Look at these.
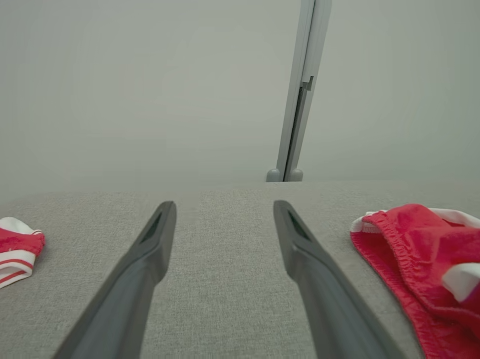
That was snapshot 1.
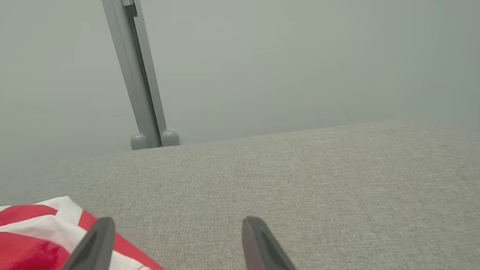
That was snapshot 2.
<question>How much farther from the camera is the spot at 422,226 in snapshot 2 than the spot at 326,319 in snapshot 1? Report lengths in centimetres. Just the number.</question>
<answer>17.4</answer>
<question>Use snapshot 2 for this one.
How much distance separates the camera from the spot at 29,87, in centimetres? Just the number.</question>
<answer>62.6</answer>
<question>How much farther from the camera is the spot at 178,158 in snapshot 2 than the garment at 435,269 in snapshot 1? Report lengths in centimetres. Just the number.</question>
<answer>12.6</answer>
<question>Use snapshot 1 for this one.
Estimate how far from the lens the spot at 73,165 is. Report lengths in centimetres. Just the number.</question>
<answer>66.3</answer>
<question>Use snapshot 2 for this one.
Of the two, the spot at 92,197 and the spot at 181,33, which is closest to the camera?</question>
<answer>spot at 92,197</answer>
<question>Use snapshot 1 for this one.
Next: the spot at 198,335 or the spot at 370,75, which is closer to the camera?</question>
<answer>spot at 198,335</answer>
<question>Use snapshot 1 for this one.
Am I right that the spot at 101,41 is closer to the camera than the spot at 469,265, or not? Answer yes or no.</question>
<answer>no</answer>
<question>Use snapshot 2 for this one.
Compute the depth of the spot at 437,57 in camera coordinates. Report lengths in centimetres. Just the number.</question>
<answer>67.9</answer>
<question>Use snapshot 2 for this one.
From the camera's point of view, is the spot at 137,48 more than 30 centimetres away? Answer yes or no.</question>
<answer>yes</answer>
